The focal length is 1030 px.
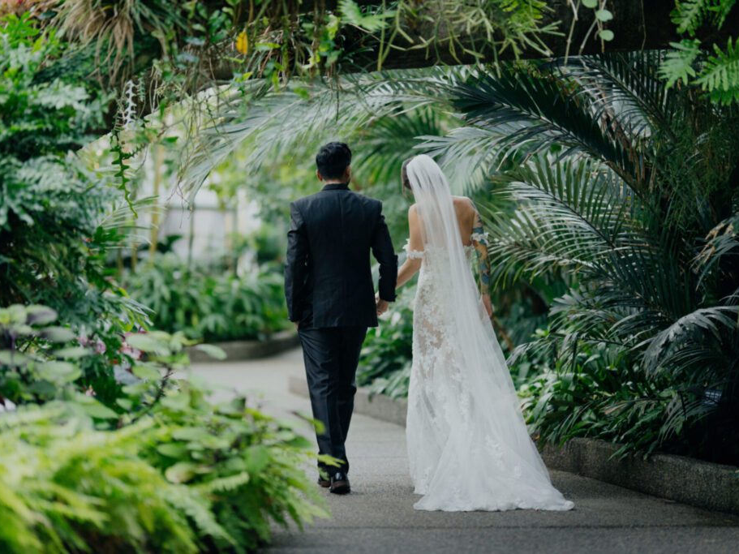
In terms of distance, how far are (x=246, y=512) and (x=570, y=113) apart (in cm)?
359

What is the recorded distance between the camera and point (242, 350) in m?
18.3

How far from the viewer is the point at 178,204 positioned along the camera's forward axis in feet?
79.9

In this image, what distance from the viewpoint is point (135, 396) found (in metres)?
4.34

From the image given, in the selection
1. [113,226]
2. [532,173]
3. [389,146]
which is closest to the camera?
[113,226]

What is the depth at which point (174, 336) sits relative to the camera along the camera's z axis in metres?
4.40

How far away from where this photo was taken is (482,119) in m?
6.62

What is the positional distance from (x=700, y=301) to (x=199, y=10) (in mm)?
3560

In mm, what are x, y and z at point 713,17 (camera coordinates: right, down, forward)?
(1667, -1258, 4972)

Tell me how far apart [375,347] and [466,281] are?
17.5 ft

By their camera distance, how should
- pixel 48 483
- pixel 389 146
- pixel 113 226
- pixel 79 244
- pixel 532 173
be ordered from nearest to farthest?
pixel 48 483 < pixel 79 244 < pixel 113 226 < pixel 532 173 < pixel 389 146

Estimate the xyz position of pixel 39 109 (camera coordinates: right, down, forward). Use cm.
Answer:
(-139, -70, 435)

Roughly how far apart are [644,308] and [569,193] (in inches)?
35.6

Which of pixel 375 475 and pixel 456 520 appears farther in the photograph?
pixel 375 475

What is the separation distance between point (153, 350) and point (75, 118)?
1063 mm

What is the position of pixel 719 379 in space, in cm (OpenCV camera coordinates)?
(204, 60, 599)

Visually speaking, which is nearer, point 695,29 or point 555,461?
point 695,29

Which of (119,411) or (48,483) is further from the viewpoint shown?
(119,411)

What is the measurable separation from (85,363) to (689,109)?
389 cm

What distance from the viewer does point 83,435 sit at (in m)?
3.57

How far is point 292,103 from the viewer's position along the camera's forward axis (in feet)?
26.0

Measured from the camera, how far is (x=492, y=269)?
7.90 m

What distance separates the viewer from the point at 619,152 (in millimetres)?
6579
